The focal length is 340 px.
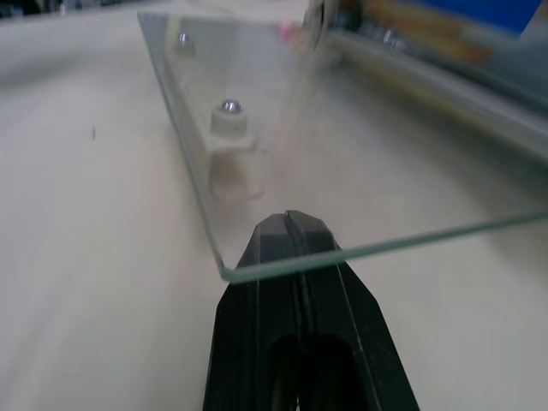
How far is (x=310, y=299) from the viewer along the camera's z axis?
6.3cm

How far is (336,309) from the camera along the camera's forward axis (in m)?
0.06

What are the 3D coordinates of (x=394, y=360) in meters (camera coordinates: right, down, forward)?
(0.022, 0.027, 0.058)

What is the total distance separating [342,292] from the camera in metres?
0.07

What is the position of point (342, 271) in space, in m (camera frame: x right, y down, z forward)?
(0.015, 0.014, 0.070)

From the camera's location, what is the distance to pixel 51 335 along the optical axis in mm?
122

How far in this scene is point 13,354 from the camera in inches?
4.64

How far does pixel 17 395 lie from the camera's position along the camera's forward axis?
107 millimetres

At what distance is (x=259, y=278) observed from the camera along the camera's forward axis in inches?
2.63

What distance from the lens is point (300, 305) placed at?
6.2 cm

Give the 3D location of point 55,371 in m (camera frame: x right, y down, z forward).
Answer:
(-0.072, 0.056, 0.112)

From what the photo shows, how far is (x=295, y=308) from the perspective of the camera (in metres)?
0.06
